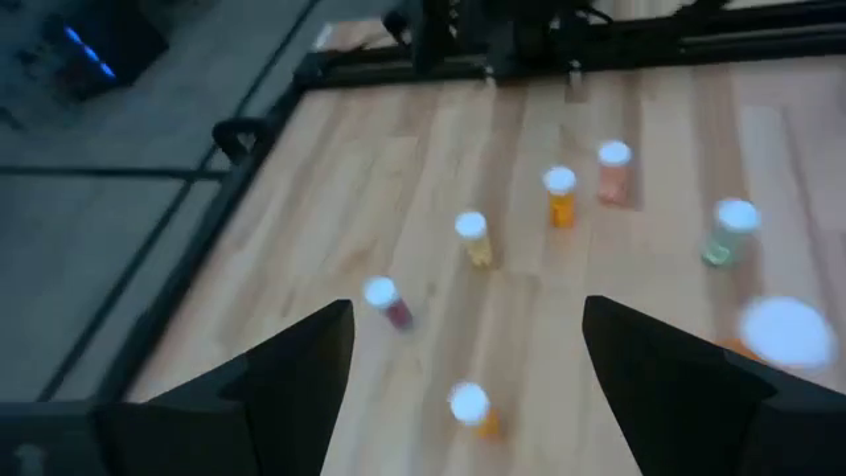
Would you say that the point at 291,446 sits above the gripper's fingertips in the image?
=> No.
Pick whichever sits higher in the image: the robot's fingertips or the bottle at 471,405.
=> The robot's fingertips.
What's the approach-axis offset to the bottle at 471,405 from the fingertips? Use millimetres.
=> About 142 mm.
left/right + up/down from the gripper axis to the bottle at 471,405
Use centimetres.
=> Right 2.0 cm and down 15.1 cm.
